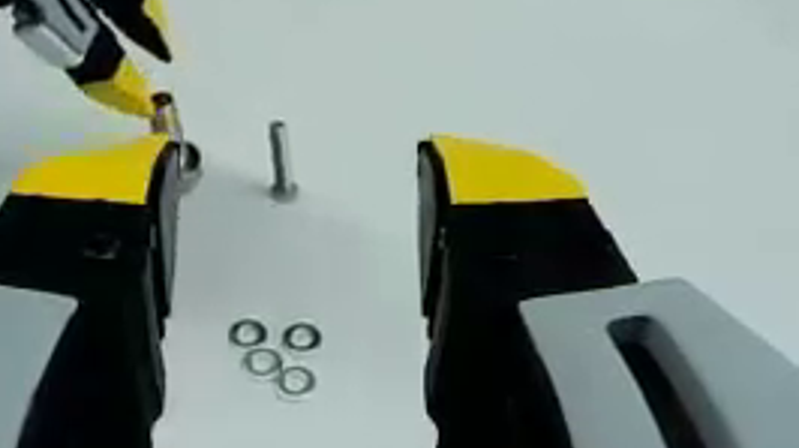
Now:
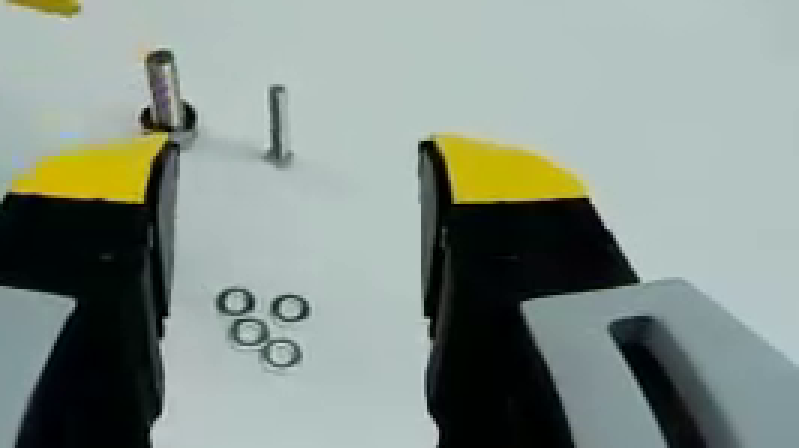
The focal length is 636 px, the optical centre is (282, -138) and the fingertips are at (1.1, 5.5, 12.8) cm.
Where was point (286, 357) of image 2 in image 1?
[299, 385]
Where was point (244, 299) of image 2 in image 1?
[256, 331]
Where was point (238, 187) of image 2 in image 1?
[244, 223]
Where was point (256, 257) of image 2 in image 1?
[266, 289]
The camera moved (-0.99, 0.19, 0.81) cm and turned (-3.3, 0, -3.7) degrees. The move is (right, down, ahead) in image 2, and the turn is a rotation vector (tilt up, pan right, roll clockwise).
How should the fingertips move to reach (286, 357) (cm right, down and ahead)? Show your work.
In image 1: (299, 385)
Lens distortion: too large to triangulate
Depth ≈ 23.2 cm
Right of the camera ≈ 0.2 cm
Down from the camera ≈ 23.3 cm
From the fingertips = (right, down, depth) - fingertips = (0.2, 23.3, 23.2) - (1.1, 5.5, 12.8) = (-0.9, 17.8, 10.4) cm
Between the fingers? no
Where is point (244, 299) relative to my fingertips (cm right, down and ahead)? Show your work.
In image 1: (256, 331)
Lens distortion: too large to triangulate
Depth ≈ 26.5 cm
Right of the camera ≈ -1.9 cm
Down from the camera ≈ 22.0 cm
From the fingertips = (right, down, depth) - fingertips = (-1.9, 22.0, 26.5) - (1.1, 5.5, 12.8) = (-3.0, 16.5, 13.7) cm
Between the fingers? no
